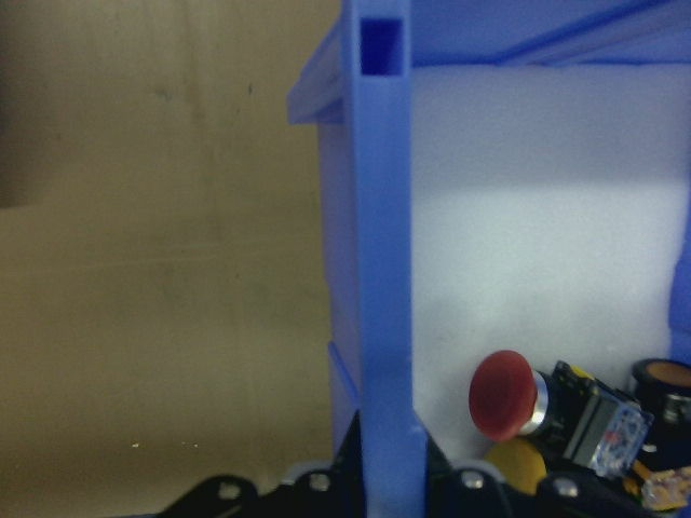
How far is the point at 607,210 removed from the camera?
0.770 feet

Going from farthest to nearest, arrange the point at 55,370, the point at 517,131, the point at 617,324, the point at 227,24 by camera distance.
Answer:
1. the point at 55,370
2. the point at 227,24
3. the point at 617,324
4. the point at 517,131

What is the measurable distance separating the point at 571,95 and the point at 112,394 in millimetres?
391

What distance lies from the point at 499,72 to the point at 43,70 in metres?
0.312

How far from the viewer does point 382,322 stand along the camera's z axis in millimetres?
102

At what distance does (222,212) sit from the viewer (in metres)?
0.376

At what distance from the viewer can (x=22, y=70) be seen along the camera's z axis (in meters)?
0.345

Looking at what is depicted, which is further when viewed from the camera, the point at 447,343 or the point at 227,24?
the point at 227,24

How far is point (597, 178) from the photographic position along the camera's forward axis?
0.231m

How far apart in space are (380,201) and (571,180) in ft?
0.542

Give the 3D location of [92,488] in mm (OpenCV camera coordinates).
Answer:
(-221, 197, 426)

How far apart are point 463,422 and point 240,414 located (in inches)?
9.26

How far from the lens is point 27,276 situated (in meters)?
0.380

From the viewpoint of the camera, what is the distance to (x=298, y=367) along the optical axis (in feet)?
1.341

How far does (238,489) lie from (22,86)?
358 millimetres

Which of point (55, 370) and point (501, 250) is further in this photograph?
point (55, 370)

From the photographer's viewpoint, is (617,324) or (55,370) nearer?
(617,324)

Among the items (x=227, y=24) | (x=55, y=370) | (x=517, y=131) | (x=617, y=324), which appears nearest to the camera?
(x=517, y=131)

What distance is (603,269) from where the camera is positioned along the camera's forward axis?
0.240 meters

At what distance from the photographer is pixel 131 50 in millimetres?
346

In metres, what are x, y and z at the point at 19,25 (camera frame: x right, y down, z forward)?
(-0.225, -0.159, 0.339)

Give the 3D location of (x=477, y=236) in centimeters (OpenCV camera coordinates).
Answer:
(5.7, -1.0, 22.3)

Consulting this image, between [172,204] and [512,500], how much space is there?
1.068ft
